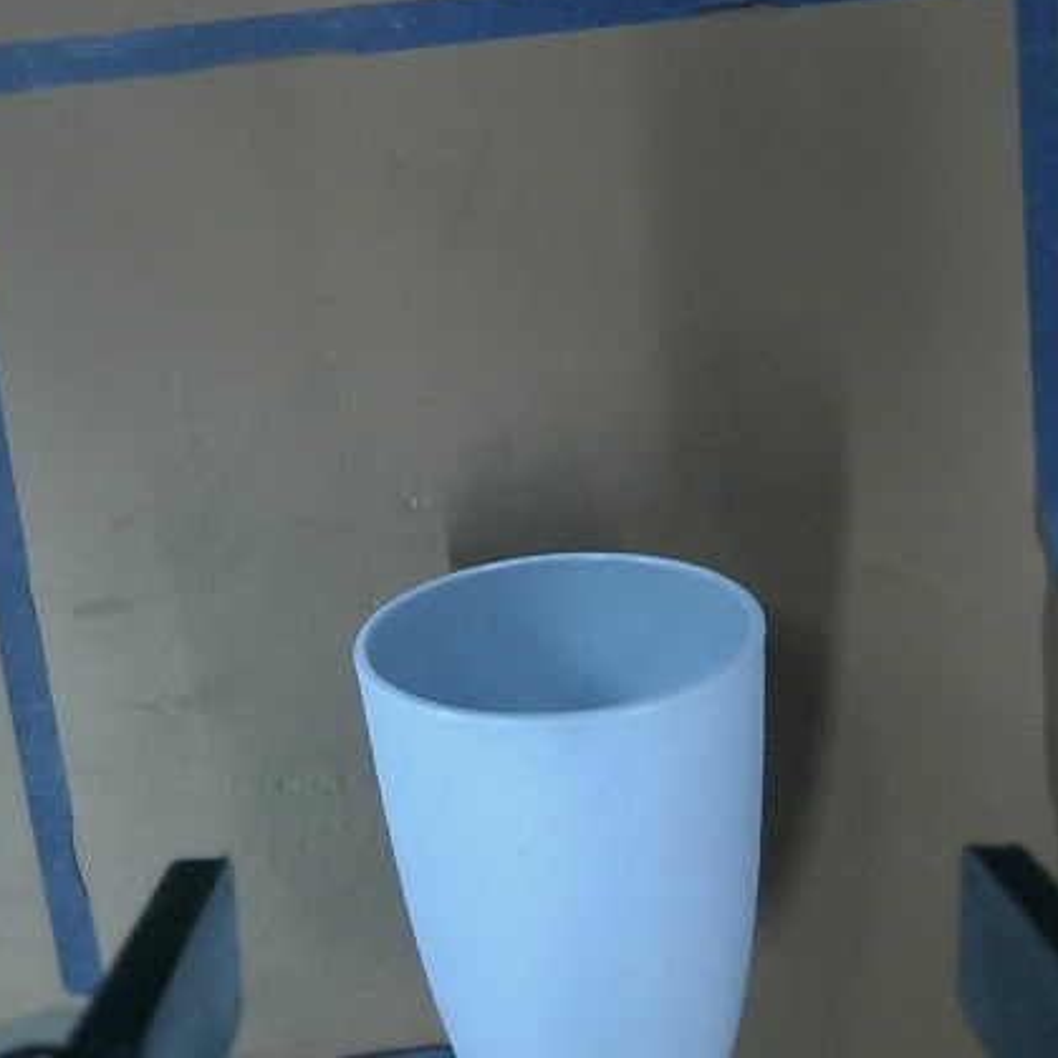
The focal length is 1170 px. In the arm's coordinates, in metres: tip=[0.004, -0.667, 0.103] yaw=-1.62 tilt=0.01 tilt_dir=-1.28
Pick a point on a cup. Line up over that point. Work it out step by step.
Cup: pixel (539, 748)
Where the gripper would land: (574, 782)
Offset right in the picture ≈ -0.005 m
Offset up in the picture ≈ 0.006 m
Picture right, in the arm's axes = (cos(yaw), sin(yaw)) = (cos(-1.62), sin(-1.62)) = (-0.049, -0.999)
Picture up, in the arm's axes = (-sin(yaw), cos(yaw)) = (0.999, -0.049)
Move = offset right × picture right + offset up × picture up = -0.005 × (-0.049, -0.999) + 0.006 × (0.999, -0.049) = (0.006, 0.005) m
Target = tip + move = (0.004, -0.667) + (0.006, 0.005) = (0.010, -0.662) m
Distance to move = √(0.006² + 0.005²) = 0.008 m
Lined up before the move (within 0.02 m)? 0.008 < 0.02, so yes
